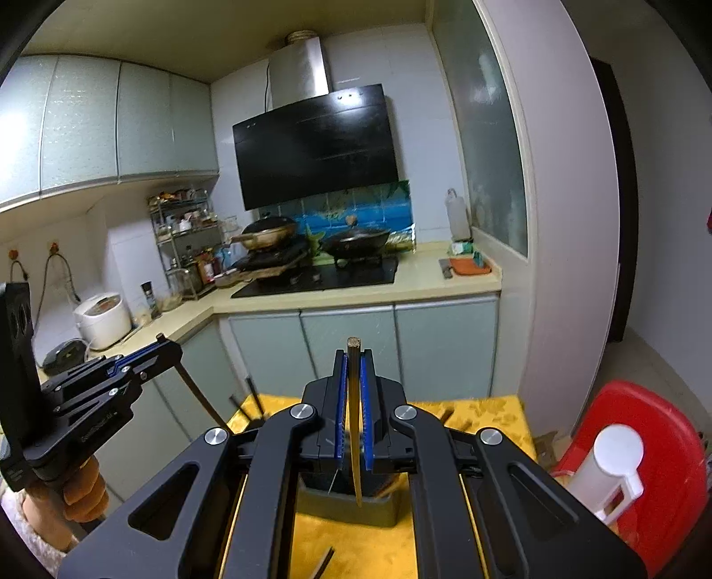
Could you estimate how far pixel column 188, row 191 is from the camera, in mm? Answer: I'd say 1305 mm.
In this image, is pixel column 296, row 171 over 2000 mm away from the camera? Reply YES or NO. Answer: NO.
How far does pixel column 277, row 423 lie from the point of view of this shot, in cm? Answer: 7.0 cm, roughly.
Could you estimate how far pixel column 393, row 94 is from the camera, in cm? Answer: Maybe 115.3 cm.
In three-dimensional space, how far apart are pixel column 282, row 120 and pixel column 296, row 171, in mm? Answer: Just about 298 mm.
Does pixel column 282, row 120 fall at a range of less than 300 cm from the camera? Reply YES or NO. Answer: YES.
